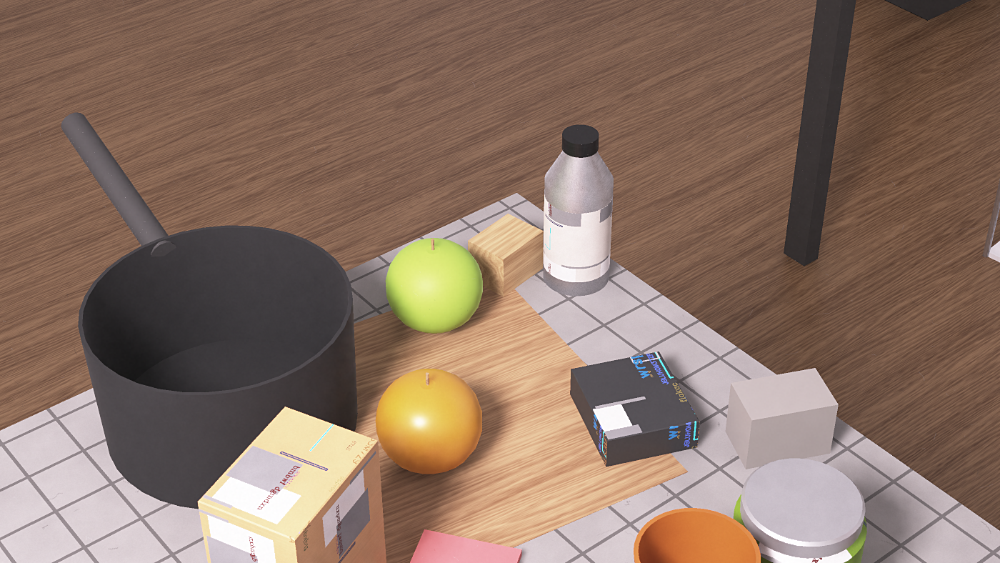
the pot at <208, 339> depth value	4 feet
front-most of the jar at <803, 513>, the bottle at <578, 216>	the jar
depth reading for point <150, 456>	4 feet
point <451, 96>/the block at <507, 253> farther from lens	point <451, 96>
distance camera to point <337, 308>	4 feet
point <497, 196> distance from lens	9 feet
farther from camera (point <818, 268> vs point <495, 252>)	point <818, 268>
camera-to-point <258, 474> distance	3 feet
